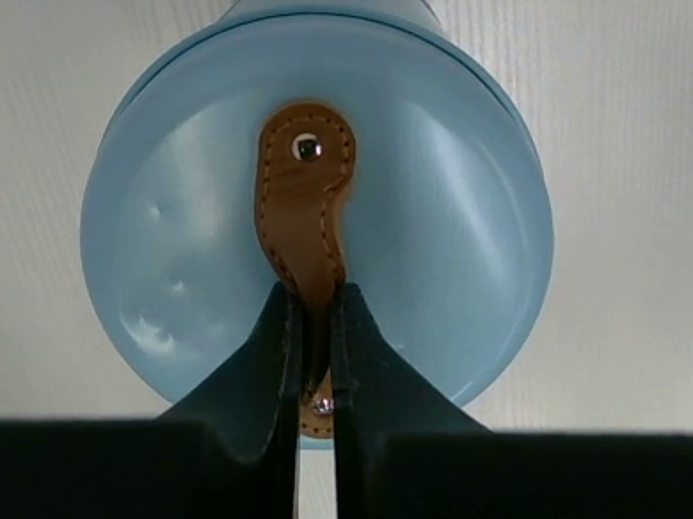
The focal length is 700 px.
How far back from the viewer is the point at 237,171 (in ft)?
0.46

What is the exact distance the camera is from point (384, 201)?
143 mm

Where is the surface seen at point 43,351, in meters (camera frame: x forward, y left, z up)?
(0.364, 0.160, -0.048)

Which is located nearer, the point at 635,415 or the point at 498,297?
the point at 498,297

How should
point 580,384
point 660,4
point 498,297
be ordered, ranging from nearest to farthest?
point 498,297, point 660,4, point 580,384

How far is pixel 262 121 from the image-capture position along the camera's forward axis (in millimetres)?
137

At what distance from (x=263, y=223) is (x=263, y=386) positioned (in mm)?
51

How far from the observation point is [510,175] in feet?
0.48

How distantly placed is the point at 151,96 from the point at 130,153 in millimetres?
13

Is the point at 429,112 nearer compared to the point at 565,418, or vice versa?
the point at 429,112

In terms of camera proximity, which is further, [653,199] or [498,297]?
[653,199]

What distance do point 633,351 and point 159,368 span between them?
0.933 ft

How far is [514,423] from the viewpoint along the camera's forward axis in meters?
0.39

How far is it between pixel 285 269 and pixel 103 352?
25.9 cm

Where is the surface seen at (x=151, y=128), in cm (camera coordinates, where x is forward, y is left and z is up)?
(14.0, 4.0, 2.7)

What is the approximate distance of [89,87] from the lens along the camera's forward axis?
0.30m

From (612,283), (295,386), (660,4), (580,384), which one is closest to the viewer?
(295,386)

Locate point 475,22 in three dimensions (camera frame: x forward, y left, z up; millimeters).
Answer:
(283, -54, 99)

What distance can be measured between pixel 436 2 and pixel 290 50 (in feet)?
0.54

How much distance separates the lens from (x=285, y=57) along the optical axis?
13.5cm

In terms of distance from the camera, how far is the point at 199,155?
0.14m

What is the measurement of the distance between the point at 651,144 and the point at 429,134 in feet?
0.69

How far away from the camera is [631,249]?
33.5 centimetres
